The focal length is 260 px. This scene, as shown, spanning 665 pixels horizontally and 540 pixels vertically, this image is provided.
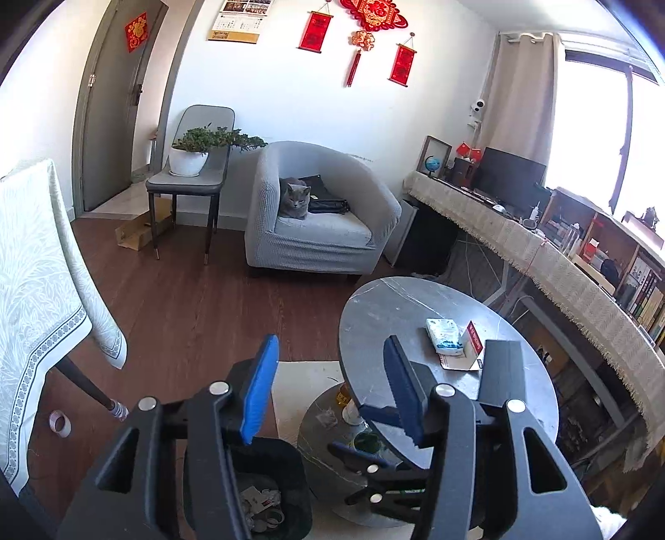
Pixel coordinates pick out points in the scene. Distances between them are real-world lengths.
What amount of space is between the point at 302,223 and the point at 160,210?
3.441 feet

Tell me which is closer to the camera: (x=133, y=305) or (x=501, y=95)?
(x=133, y=305)

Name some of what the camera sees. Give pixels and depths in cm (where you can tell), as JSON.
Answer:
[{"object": "tissue pack", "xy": [444, 335], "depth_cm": 38.5}, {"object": "cloth-covered table", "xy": [38, 283]}, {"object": "red-and-white card box", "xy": [472, 347], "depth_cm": 36.3}, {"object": "round grey bench", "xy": [437, 316]}, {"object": "tape roll", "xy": [59, 423]}]

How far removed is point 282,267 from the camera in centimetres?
122.3

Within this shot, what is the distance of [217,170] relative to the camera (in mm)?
1288

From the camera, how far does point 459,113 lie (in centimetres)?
150.9

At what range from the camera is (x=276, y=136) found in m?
1.415

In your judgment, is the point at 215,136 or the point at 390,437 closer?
the point at 390,437

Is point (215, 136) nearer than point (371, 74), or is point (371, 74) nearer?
point (215, 136)

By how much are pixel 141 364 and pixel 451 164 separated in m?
2.264

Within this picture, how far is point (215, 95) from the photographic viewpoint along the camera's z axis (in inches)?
45.60

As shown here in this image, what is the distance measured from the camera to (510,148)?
1.312m

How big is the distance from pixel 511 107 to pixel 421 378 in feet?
7.010

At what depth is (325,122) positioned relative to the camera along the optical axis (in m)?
1.430

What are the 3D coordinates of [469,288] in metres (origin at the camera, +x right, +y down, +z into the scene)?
(1.012, 0.101, 1.661)

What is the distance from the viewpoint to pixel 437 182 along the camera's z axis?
4.852 feet

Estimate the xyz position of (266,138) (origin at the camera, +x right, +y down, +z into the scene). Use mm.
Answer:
(-402, -855, 1408)

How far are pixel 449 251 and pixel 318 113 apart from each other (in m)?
1.399
